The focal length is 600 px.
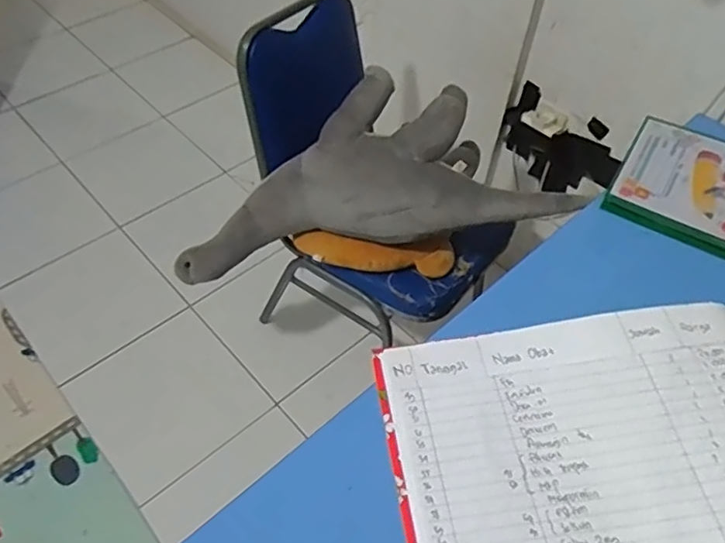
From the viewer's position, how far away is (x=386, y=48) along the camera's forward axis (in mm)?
1653

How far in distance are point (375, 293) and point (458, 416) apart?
912mm

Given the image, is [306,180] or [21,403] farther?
[21,403]

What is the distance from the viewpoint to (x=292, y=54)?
3.954 ft

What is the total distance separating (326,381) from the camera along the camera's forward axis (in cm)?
155.3

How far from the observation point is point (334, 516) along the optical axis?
635mm

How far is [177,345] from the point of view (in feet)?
5.68

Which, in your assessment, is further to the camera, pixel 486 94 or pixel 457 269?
pixel 486 94

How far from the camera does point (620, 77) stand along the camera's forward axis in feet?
4.09

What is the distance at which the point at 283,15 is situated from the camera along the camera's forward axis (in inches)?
45.63

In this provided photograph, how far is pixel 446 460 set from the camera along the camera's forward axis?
30.1cm

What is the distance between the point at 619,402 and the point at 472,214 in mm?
765

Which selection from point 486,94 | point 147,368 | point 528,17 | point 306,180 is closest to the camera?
point 306,180

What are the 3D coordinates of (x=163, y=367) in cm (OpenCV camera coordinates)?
(-58.2, 28.2, 174.0)

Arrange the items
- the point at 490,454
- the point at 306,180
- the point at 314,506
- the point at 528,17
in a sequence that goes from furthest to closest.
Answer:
the point at 528,17
the point at 306,180
the point at 314,506
the point at 490,454

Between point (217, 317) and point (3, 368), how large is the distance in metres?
0.60

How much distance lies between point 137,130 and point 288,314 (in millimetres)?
1182

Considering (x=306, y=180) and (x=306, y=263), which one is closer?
(x=306, y=180)

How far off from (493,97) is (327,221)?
58.2cm

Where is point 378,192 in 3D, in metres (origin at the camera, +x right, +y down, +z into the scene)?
(0.028, -0.143, 1.081)

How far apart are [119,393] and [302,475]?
122.2 cm

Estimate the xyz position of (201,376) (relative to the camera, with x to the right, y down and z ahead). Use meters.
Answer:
(-0.482, 0.316, 1.784)

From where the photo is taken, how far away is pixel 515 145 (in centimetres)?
149.3
